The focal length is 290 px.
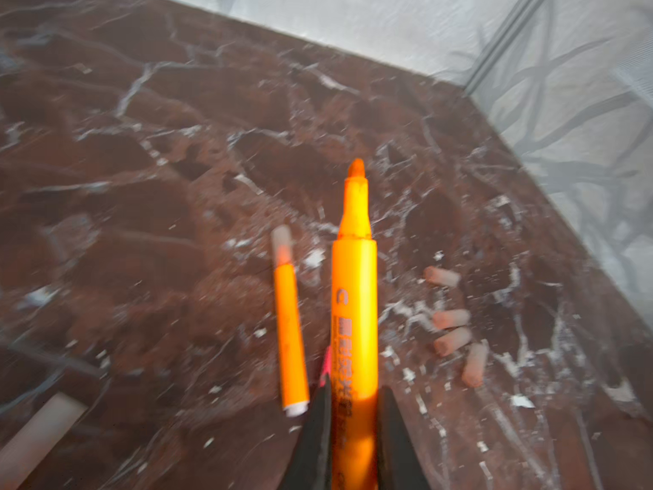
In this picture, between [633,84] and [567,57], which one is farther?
[567,57]

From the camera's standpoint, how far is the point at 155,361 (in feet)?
0.608

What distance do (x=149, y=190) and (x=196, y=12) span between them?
28.7 centimetres

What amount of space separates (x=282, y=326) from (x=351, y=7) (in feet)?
1.749

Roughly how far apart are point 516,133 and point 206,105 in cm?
69.4

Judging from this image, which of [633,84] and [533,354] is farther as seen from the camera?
[633,84]

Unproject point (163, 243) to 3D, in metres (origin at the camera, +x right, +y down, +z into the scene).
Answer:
(-0.117, -0.001, 0.223)

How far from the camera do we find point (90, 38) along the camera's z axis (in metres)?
0.298

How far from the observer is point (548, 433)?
25.9cm

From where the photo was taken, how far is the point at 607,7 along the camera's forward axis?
0.483 metres

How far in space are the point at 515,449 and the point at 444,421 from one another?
7.8cm

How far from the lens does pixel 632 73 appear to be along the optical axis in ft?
1.395

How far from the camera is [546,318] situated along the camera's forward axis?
346 millimetres

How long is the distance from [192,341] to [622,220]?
29.37 inches

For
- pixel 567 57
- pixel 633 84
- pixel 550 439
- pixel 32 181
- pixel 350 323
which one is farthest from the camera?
pixel 567 57

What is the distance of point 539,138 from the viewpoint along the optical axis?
24.06 inches

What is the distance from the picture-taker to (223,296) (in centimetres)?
21.8

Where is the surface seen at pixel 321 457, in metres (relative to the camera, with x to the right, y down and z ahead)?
(-0.001, 0.043, 0.064)

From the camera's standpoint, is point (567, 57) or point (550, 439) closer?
point (550, 439)

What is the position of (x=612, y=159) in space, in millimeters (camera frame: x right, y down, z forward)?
(568, -159, 506)

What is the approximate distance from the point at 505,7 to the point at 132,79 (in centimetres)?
74.4

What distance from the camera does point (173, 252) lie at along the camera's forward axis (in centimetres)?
22.2

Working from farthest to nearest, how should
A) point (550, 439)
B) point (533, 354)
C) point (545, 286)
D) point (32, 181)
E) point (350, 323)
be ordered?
point (545, 286)
point (533, 354)
point (550, 439)
point (32, 181)
point (350, 323)
